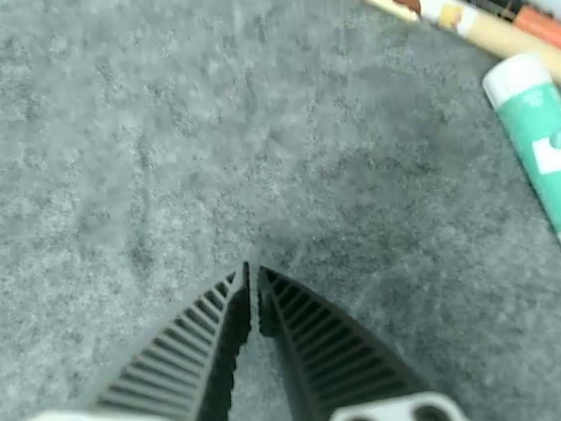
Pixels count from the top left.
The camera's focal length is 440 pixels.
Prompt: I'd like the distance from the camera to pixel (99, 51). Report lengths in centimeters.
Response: 18.1 centimeters

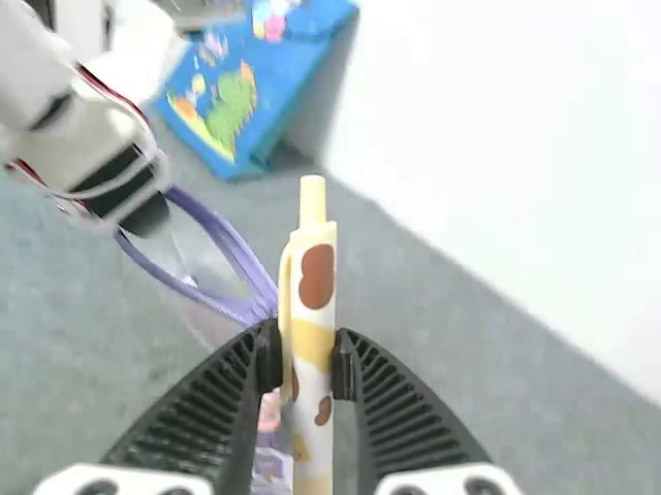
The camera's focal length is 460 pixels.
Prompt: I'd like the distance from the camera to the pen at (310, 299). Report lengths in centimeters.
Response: 11.2 centimeters

